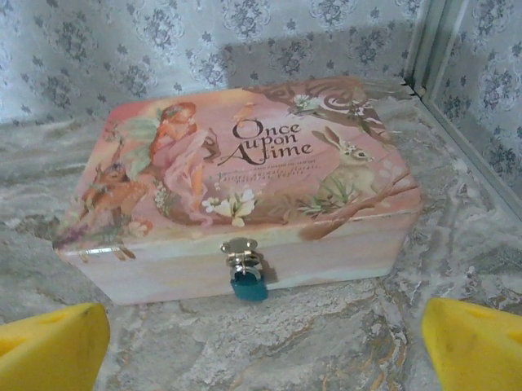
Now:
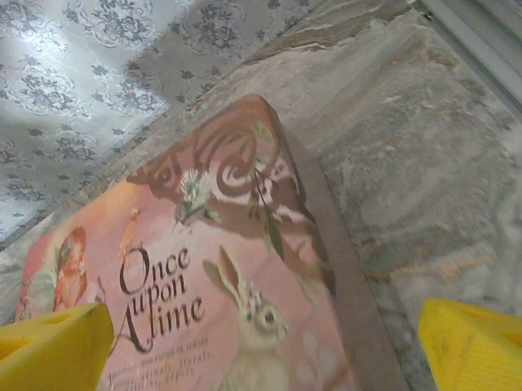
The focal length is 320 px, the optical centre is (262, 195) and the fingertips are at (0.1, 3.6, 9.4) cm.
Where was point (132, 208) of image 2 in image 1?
[247, 102]
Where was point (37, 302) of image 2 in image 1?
[132, 132]
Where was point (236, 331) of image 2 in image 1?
[337, 158]
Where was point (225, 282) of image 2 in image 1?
[329, 140]
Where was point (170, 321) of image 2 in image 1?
[282, 152]
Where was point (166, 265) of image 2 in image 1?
[280, 129]
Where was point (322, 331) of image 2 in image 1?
[394, 160]
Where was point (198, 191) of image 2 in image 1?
[309, 103]
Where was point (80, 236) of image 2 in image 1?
[189, 106]
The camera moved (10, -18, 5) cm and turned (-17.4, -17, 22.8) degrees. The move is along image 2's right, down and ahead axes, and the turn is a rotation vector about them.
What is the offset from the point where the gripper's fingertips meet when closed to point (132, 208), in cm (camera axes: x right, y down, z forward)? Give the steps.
In image 1: (247, 102)
Lens distortion: small
Without the rotation = (247, 102) rotated by (17.4, 17, -22.8) degrees = (284, -22)
Parallax in y = -22 - 208 = -230 px
Pixels from centre = -22 - 195 = -217 px
Depth = (focal length * move down - pixels from centre * move ahead) / parallax = (320 * (-18) - (-217) * 5) / (-230) = (-5760 - (-1085)) / (-230) = -4675 / (-230) = 20.3 cm
Right of the camera = (x - centre x) * depth / focal length = (132 - 262) * 20.3 / 320 = -8.2 cm
Down from the camera = (y - centre y) * depth / focal length = (208 - 195) * 20.3 / 320 = 0.8 cm
Offset = (right, down, depth) - fingertips = (-8.2, 0.8, 20.3) - (0.1, 3.6, 9.4) = (-8.3, -2.8, 10.9) cm
Between the fingers? no
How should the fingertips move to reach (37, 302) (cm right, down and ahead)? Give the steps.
In image 1: (132, 132)
Lens distortion: small
Without the rotation = (132, 132) rotated by (17.4, 17, -22.8) degrees = (192, 73)
Parallax in y = 73 - 302 = -229 px
Pixels from centre = 73 - 195 = -122 px
Depth = (focal length * move down - pixels from centre * move ahead) / parallax = (320 * (-18) - (-122) * 5) / (-229) = (-5760 - (-610)) / (-229) = -5150 / (-229) = 22.5 cm
Right of the camera ~ -16.1 cm
Down from the camera ~ 7.7 cm
Offset = (right, down, depth) - fingertips = (-16.1, 7.7, 22.5) - (0.1, 3.6, 9.4) = (-16.2, 4.1, 13.1) cm
Between the fingers? no
